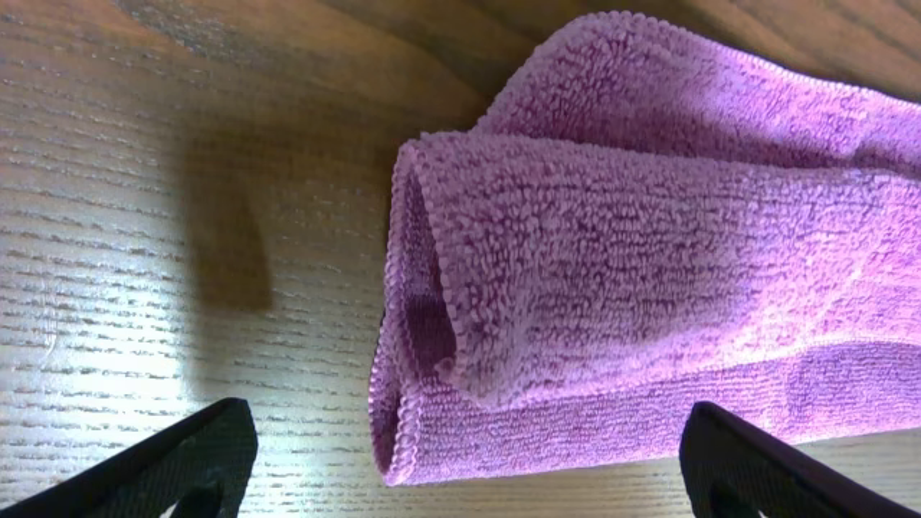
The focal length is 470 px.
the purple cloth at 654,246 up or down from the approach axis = up
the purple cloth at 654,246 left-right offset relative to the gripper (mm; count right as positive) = 39
